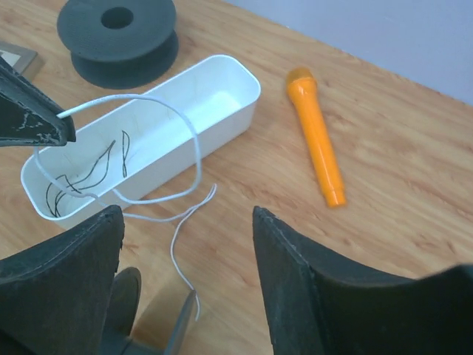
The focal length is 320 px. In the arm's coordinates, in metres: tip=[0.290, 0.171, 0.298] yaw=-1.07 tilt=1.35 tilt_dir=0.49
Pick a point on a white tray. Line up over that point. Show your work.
White tray: pixel (213, 92)
Spot straight below the gripper: (194, 291)
Gap right in the image ≈ 0.028 m
Gap up in the image ≈ 0.314 m
Image right, in the arm's axes = (cos(yaw), sin(yaw)) = (cos(-1.07), sin(-1.07)) = (0.480, -0.877)
Image up, in the arm's axes = (-sin(yaw), cos(yaw)) = (0.877, 0.480)
Move = gap right × image right + gap up × image up = 0.028 × (0.480, -0.877) + 0.314 × (0.877, 0.480) = (0.289, 0.126) m
Target = tip + move = (0.290, 0.171) + (0.289, 0.126) = (0.579, 0.297) m
Distance to move = √(0.289² + 0.126²) = 0.315 m
Lined up to begin with (within 0.02 m)? 0.315 ≥ 0.02, so no
